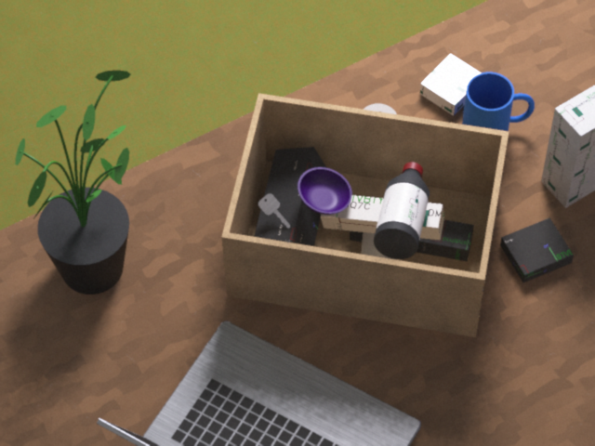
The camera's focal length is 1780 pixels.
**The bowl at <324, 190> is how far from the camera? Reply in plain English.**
I'd say 2.67 m.

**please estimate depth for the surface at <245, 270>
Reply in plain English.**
It's 2.62 m away.

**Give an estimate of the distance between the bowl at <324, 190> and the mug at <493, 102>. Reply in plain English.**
The distance is about 0.36 m.

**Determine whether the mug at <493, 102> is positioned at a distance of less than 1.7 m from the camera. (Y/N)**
N

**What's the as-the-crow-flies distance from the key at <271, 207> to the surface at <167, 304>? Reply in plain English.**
0.22 m or so.

